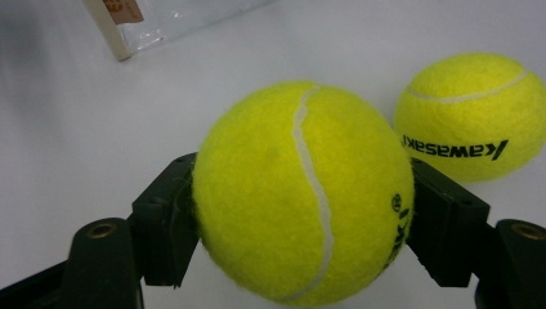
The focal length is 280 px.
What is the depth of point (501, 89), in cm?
11.5
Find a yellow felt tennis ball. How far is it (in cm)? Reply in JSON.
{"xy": [304, 177], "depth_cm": 6.2}
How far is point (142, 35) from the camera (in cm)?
21.0
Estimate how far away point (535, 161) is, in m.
0.171
